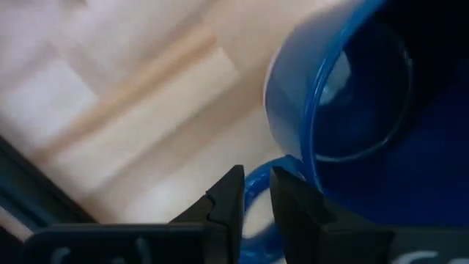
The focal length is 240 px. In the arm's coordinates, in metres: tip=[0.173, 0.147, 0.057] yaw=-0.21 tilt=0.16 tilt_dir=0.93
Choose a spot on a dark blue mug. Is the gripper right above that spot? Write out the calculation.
Dark blue mug: pixel (370, 128)
Spot straight below the gripper: (243, 140)
Offset right in the picture ≈ 0.096 m
Offset up in the picture ≈ 0.008 m
Picture right, in the arm's axes = (cos(yaw), sin(yaw)) = (cos(-0.21), sin(-0.21)) = (0.978, -0.208)
Picture up, in the arm's axes = (-sin(yaw), cos(yaw)) = (0.208, 0.978)
Move = offset right × picture right + offset up × picture up = 0.096 × (0.978, -0.208) + 0.008 × (0.208, 0.978) = (0.096, -0.012) m
Target = tip + move = (0.173, 0.147) + (0.096, -0.012) = (0.269, 0.135) m
Length of the move = √(0.096² + (-0.012)²) = 0.097 m
Lined up (within 0.02 m)? 0.097 ≥ 0.02, so no
